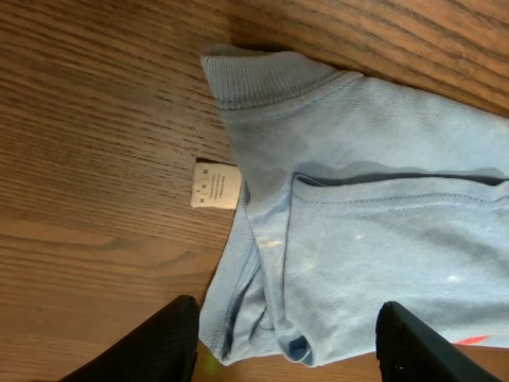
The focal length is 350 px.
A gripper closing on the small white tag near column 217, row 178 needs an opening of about 2 centimeters.
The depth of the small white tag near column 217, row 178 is 17 centimeters.
